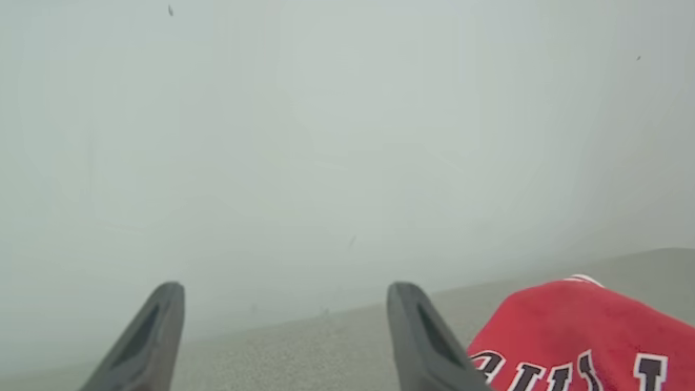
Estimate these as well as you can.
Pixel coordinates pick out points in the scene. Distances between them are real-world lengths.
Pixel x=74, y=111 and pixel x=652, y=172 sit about 0.742 meters from each other.
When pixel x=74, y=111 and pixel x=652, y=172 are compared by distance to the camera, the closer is pixel x=74, y=111.
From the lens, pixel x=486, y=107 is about 0.612 meters away.
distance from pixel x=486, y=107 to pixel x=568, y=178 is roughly 0.172 meters
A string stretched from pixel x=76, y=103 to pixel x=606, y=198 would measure 0.668 meters.
